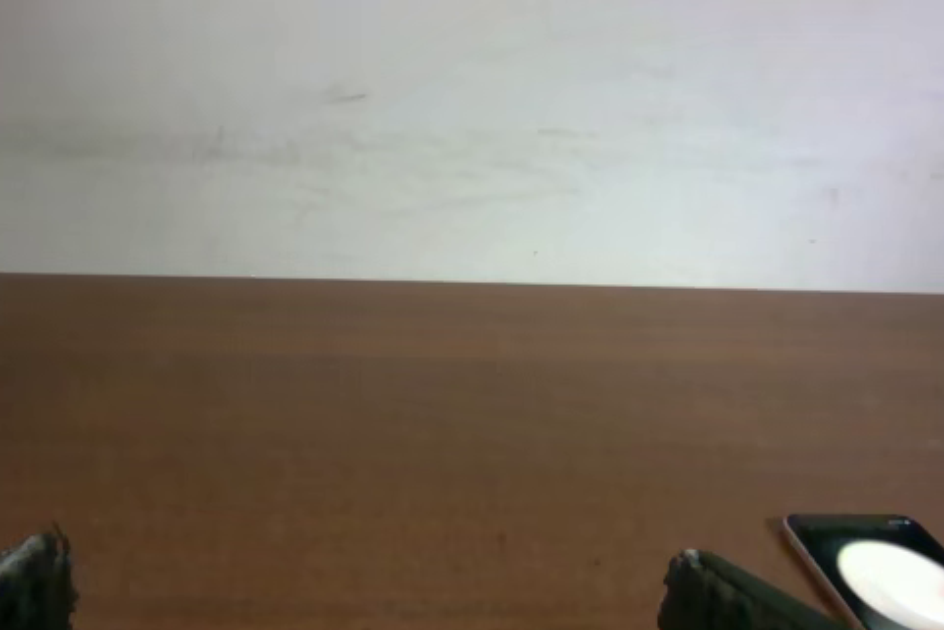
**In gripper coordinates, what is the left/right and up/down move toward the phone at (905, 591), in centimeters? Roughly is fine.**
In the end effector's frame, pointing the fingers straight at the phone at (905, 591) calls for a shift of 25 cm to the right and 16 cm down.

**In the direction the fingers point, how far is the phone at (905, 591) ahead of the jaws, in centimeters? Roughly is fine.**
It's 15 cm.

